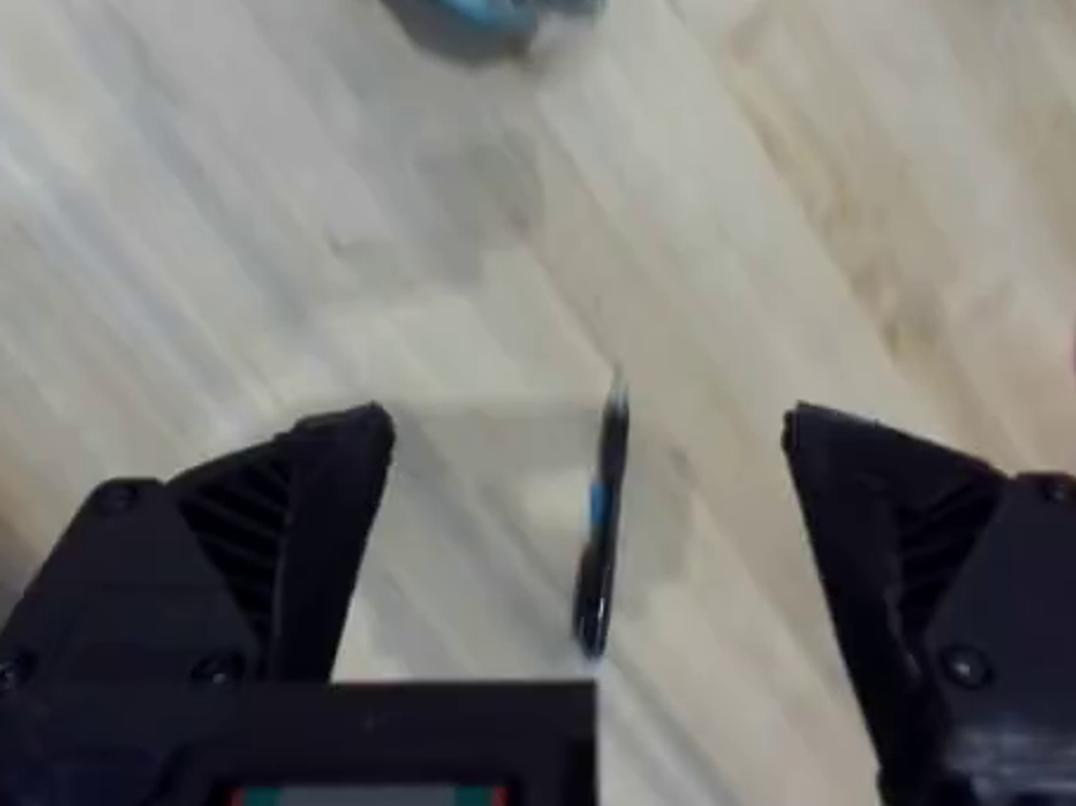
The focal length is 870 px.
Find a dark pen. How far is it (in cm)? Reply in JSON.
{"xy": [597, 568], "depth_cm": 43.0}
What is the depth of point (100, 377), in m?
0.378
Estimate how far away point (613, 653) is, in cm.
44.0
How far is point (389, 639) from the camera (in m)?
0.412
